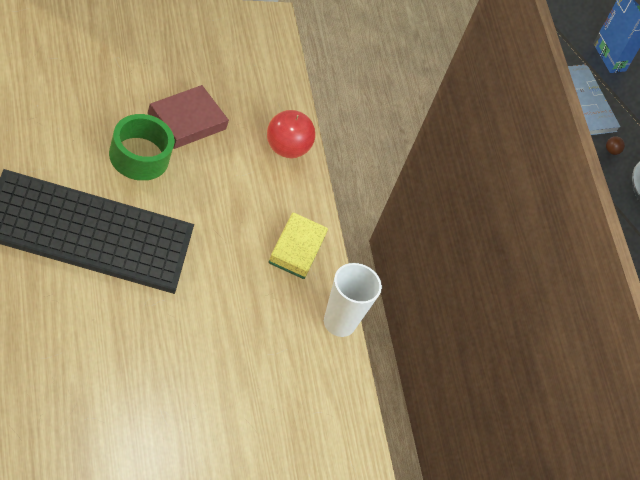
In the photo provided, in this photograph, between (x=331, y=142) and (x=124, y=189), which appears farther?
(x=331, y=142)

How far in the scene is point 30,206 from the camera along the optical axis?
248.7 centimetres

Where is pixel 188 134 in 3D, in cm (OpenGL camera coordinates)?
(-20.8, 16.7, -263.4)

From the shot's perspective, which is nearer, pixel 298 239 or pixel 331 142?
pixel 298 239

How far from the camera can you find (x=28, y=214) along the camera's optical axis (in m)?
2.478

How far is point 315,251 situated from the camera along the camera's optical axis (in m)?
2.559

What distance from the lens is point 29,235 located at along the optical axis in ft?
8.058

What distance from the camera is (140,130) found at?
262.3cm

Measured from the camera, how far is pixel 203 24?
2819mm

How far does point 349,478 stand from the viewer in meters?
2.366

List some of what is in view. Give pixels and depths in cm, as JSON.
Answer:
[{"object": "keyboard", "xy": [92, 231], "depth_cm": 248.8}]

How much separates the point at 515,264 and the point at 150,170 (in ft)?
2.194

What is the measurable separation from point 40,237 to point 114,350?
0.211m

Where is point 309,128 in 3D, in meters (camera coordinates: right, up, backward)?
(-0.017, 0.178, -2.650)

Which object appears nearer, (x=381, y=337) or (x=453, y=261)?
(x=453, y=261)

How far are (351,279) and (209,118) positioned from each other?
0.385 meters

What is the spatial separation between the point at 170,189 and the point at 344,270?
0.326 metres

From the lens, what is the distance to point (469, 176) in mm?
3036
